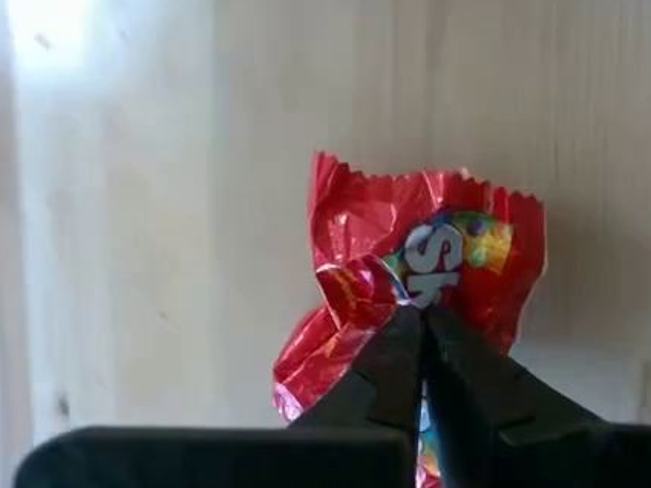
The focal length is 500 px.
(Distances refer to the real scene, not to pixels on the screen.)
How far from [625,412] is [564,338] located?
0.02m

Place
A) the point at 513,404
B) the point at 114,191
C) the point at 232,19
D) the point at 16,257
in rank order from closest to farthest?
the point at 513,404 < the point at 232,19 < the point at 114,191 < the point at 16,257

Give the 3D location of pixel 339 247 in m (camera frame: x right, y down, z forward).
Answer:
(0.003, 0.001, 0.111)

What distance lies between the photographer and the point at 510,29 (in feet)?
0.37

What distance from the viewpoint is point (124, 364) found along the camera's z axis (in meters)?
0.18

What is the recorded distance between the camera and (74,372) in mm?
197

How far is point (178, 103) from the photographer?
6.25 inches

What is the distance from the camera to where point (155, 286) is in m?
0.17

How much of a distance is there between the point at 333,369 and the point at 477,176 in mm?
58

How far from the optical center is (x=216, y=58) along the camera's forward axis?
150 mm

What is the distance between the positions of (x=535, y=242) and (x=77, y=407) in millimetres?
180

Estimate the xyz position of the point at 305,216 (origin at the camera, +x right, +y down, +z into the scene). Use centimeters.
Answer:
(-0.5, -0.8, 14.3)

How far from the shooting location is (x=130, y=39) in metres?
0.16

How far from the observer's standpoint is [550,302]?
11.5 centimetres

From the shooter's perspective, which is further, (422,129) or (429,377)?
(422,129)

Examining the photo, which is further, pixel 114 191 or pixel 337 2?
pixel 114 191

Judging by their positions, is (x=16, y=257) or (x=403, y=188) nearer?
(x=403, y=188)

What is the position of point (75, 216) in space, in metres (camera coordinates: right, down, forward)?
(-0.087, -0.010, 0.185)

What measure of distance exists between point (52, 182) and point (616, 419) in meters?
0.20

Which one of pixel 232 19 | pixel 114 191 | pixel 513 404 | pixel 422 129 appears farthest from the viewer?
pixel 114 191

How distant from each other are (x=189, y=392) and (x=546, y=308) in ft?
0.39

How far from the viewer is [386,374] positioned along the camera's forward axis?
0.234ft

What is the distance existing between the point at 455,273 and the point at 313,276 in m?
0.05
